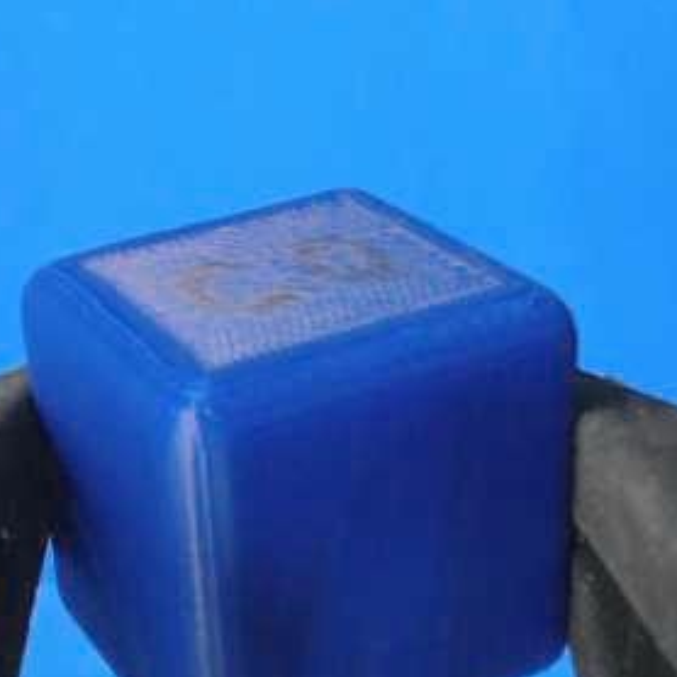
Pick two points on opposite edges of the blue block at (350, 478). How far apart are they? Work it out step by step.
Actual size ≈ 4.8 cm
Edge pixels: (59, 548), (571, 425)
Size in pixels = √((571 − 59)² + (548 − 425)²) = 527 px
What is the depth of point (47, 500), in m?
0.142
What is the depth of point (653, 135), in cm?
46.2
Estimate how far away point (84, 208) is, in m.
0.436
